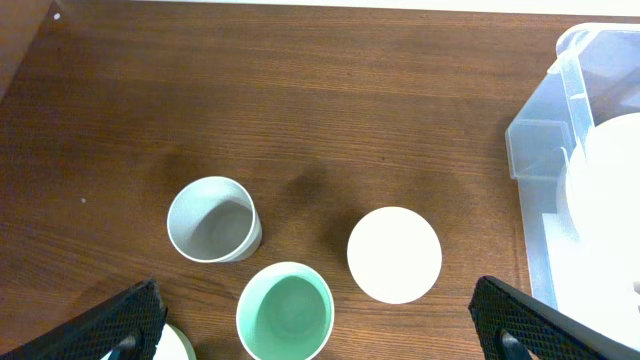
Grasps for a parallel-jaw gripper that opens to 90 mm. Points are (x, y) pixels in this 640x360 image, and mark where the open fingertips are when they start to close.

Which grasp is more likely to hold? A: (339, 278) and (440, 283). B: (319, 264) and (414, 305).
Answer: A

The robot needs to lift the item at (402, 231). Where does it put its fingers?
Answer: [[355, 220], [425, 297]]

